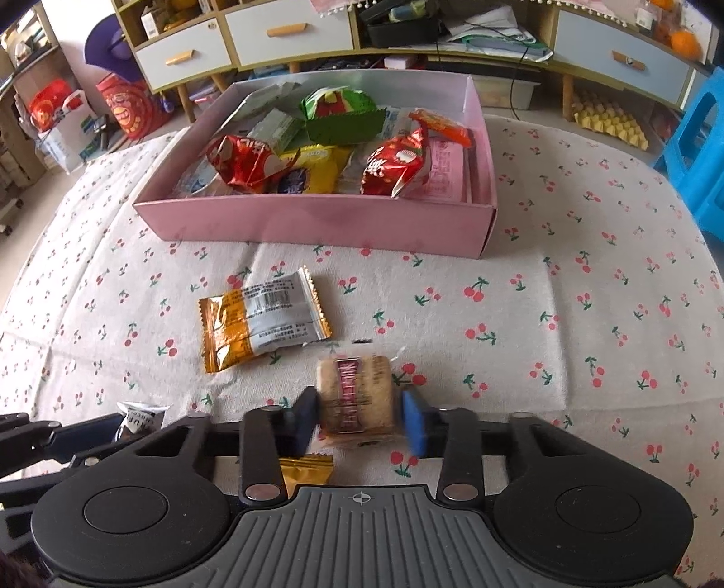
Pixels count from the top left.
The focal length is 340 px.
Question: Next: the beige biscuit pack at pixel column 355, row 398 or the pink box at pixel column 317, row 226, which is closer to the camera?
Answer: The beige biscuit pack.

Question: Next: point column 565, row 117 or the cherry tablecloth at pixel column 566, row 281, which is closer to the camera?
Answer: The cherry tablecloth at pixel column 566, row 281.

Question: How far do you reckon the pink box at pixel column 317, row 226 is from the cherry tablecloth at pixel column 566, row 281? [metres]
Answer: 0.160 metres.

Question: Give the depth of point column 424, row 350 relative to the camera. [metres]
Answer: 0.176 metres.

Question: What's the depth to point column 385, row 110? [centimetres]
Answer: 20.2 centimetres.

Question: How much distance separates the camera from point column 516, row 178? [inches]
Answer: 9.2 inches.

